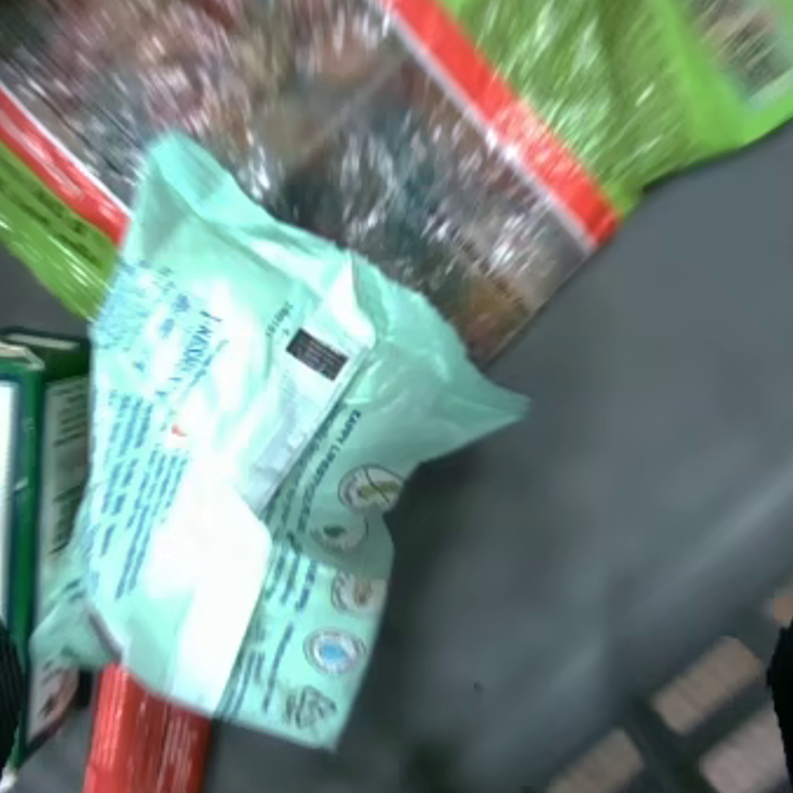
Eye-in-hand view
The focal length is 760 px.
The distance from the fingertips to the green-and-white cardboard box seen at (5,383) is 10cm.
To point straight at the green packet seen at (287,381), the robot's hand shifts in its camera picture up.
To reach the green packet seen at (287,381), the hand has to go left.
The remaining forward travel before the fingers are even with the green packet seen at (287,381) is 5cm.
